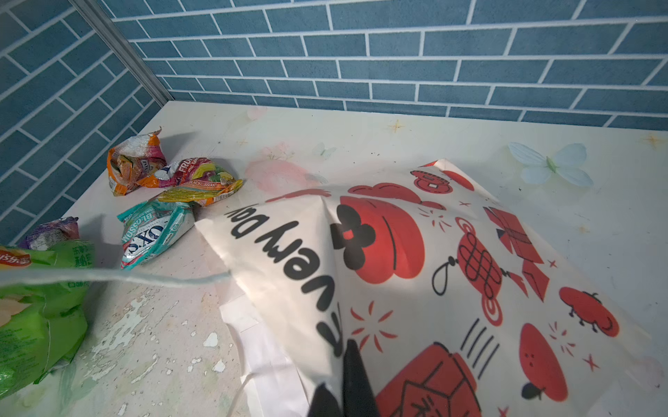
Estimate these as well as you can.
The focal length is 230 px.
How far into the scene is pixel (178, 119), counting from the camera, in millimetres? 600
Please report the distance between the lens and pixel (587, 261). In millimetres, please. 285
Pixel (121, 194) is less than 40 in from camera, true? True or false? true
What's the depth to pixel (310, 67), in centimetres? 47.4
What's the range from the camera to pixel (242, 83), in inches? 22.1
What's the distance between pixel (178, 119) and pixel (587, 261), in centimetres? 83.1
